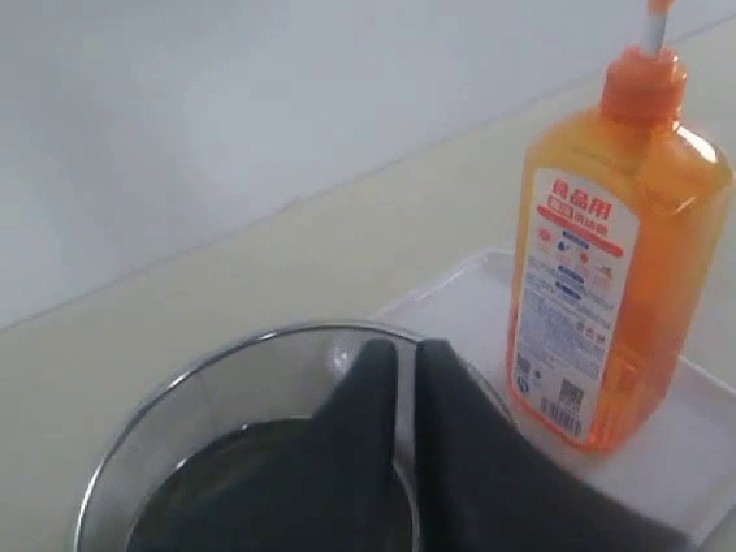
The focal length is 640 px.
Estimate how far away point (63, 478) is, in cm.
40.7
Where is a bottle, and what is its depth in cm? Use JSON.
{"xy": [626, 198], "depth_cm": 28.7}
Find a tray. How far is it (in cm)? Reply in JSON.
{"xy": [700, 452], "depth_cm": 39.8}
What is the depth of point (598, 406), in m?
0.373
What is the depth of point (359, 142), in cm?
63.8
